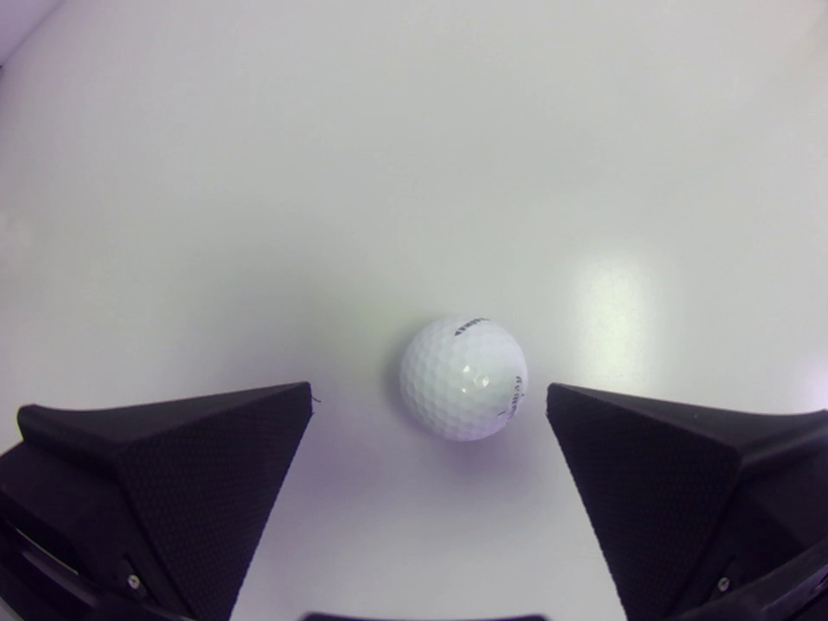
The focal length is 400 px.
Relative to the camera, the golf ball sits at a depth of 11.4 centimetres.
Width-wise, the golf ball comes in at 4.1 centimetres.
